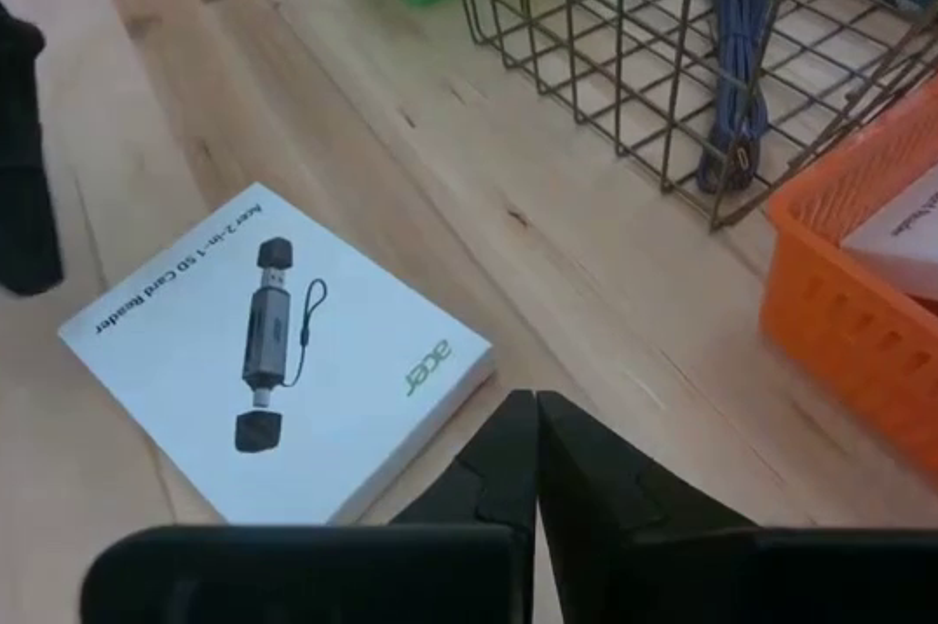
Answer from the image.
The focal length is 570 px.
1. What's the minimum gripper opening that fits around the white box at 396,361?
About 83 millimetres.
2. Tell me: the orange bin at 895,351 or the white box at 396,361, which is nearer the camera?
The orange bin, by the look of it.
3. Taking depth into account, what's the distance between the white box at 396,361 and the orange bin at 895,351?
Close to 129 millimetres.
